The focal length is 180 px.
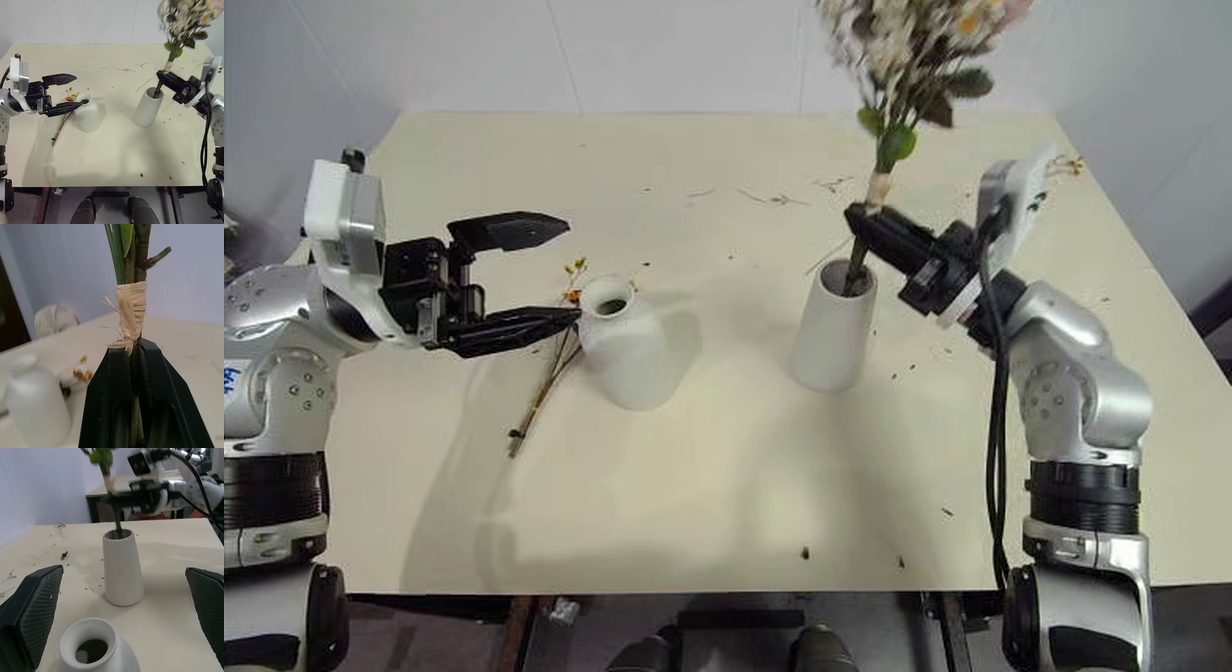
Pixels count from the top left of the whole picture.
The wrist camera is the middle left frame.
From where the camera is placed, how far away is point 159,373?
2.60 inches

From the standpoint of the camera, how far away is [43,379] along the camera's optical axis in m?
0.250

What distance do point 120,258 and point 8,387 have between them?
0.248m

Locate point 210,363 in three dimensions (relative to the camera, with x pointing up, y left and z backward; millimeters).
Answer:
(-62, -223, -410)

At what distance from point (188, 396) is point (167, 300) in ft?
2.331

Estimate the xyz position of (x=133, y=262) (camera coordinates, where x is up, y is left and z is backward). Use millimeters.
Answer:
(32, -9, -80)

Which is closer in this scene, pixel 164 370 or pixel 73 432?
pixel 164 370

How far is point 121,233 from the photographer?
3.08 inches

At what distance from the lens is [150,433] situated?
0.065 m

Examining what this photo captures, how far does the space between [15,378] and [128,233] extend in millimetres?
239

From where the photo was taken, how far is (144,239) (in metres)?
0.078

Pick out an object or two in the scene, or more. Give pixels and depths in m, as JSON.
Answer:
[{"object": "straw binding", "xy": [130, 312], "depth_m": 0.083}]

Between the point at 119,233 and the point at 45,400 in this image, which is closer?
the point at 119,233

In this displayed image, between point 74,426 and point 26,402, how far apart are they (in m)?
0.097

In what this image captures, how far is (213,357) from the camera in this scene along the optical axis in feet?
1.403

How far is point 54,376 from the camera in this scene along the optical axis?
0.268m

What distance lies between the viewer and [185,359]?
44.4cm
